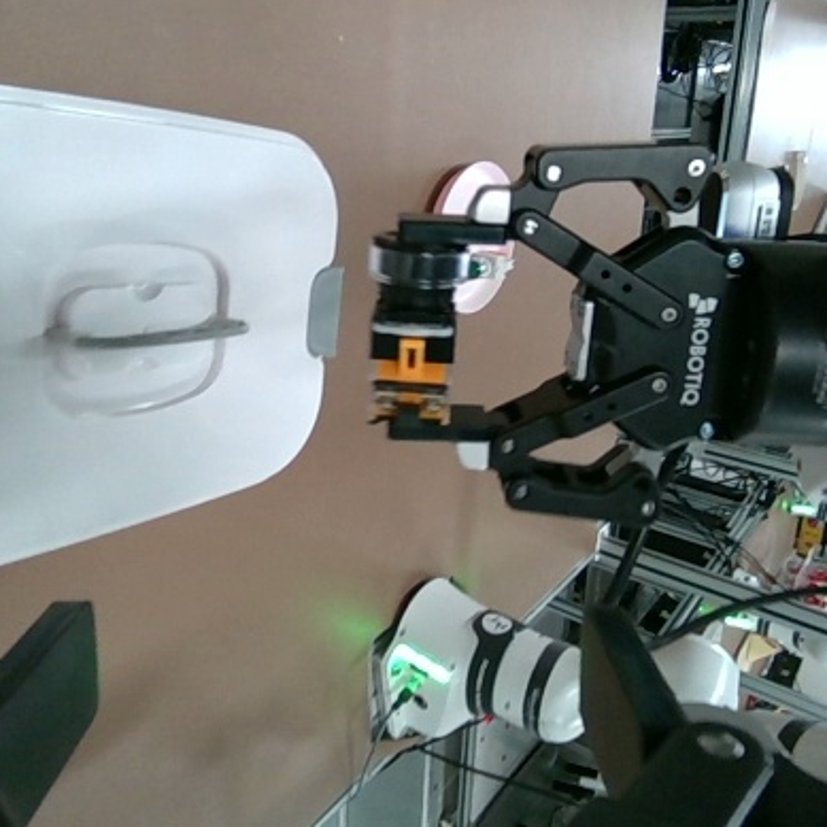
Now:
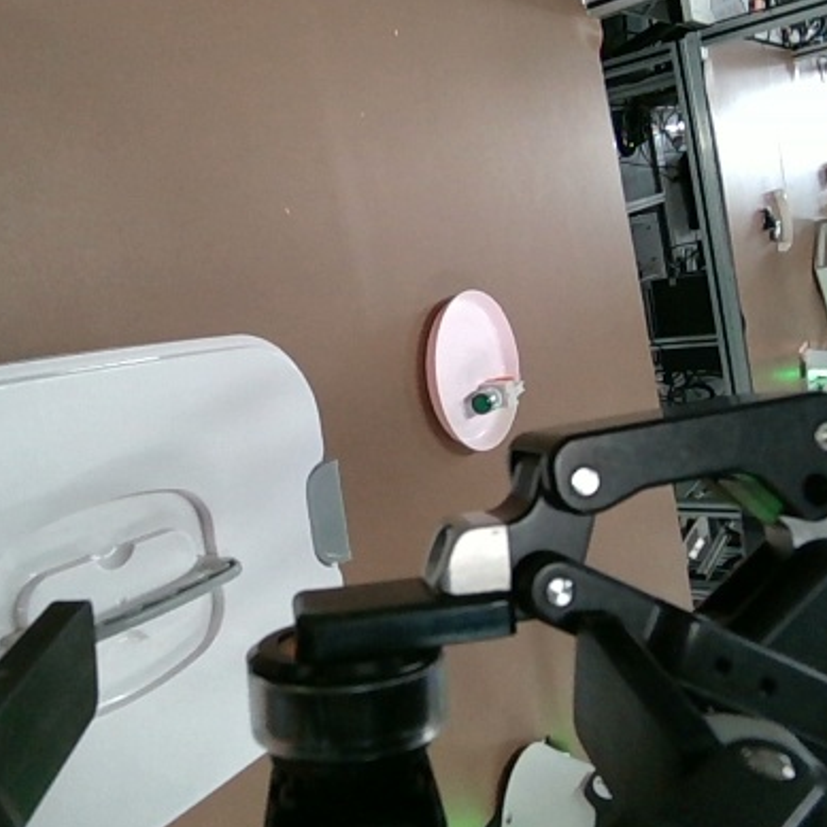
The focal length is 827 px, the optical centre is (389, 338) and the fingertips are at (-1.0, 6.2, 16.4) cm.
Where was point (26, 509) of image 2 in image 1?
[85, 227]
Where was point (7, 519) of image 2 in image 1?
[68, 231]
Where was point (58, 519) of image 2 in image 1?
[108, 245]
